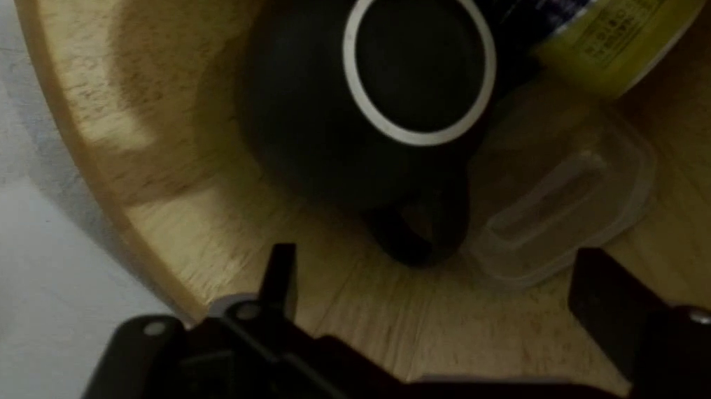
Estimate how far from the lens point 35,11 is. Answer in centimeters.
19.8 cm
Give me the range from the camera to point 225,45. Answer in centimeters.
24.3 cm
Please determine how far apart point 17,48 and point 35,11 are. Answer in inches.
5.9 in
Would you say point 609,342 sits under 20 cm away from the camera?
yes
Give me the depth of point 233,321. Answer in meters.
0.109 m
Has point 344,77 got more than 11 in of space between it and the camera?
no
